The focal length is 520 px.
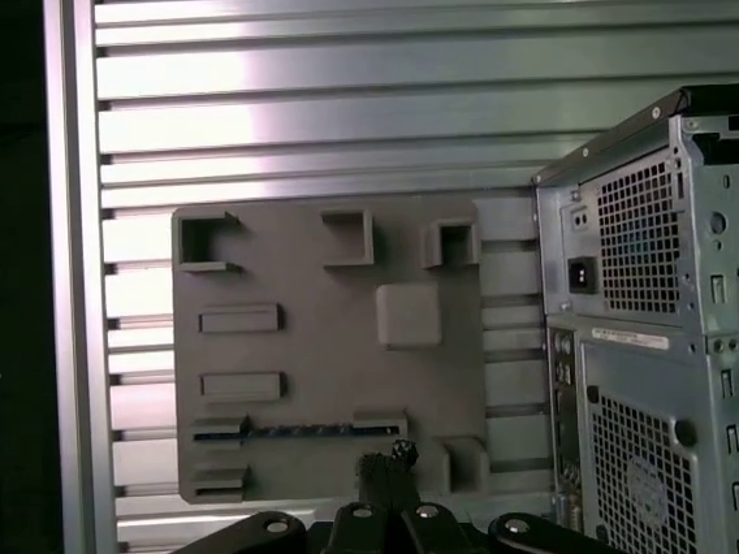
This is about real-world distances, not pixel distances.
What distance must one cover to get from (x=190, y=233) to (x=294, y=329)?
0.317 feet

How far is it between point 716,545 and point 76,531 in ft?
1.255

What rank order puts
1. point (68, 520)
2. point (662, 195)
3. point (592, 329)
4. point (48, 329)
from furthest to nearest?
1. point (48, 329)
2. point (68, 520)
3. point (592, 329)
4. point (662, 195)

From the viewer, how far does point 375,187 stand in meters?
0.375

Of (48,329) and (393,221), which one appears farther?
(48,329)

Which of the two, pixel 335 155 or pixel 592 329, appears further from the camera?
pixel 335 155

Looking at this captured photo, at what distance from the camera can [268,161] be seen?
37.2 centimetres

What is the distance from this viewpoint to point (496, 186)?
38.0 centimetres

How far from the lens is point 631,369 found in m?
0.262

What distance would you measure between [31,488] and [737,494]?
1.327m

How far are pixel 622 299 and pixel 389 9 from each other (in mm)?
262

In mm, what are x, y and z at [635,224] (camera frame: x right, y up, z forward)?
(142, 28, 276)

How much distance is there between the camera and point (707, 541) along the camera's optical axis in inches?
8.52

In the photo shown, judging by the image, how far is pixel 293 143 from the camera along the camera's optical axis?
37.3 centimetres

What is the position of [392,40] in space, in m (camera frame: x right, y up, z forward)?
(0.017, 0.175, 0.379)

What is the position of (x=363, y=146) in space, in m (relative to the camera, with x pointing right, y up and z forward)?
(-0.004, 0.096, 0.376)

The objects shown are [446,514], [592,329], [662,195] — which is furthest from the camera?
[592,329]

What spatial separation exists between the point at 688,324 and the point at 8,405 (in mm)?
1322

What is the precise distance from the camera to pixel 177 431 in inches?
14.05

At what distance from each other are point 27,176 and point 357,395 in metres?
1.119

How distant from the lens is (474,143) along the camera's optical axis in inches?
14.96

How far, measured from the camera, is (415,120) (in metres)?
0.378

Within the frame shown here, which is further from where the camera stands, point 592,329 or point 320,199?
point 320,199
